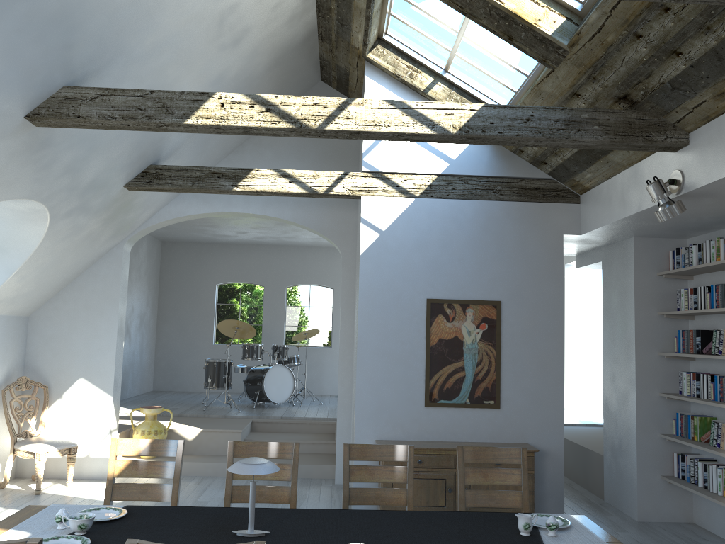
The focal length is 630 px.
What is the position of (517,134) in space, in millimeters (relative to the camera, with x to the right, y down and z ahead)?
(1069, -946, 4337)

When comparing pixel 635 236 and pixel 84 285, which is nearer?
pixel 635 236

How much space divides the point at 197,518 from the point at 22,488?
14.6ft

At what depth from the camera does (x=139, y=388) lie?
11405mm

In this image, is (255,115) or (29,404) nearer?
(255,115)

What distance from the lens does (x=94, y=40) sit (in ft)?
13.4

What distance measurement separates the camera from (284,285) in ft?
41.2

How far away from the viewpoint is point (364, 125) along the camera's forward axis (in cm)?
431

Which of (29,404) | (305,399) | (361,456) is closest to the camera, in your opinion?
(361,456)

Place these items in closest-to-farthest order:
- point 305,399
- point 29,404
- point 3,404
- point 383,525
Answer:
point 383,525 < point 3,404 < point 29,404 < point 305,399

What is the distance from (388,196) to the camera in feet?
20.6

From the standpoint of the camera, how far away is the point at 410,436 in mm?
6040

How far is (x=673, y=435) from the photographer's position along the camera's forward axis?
608 centimetres

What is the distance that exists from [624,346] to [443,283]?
2009mm

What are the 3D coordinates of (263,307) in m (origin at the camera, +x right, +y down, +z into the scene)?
(-1.99, 0.70, 12.59)

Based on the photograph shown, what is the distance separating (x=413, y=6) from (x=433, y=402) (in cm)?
365

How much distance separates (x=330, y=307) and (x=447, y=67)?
7170mm

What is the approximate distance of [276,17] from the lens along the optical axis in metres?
5.56

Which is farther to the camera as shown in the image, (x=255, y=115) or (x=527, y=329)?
(x=527, y=329)

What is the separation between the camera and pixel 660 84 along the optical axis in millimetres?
4096

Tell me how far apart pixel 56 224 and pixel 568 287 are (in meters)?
8.41

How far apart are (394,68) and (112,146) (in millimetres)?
2799

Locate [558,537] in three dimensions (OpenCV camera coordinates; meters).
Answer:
(0.97, 1.32, 3.12)
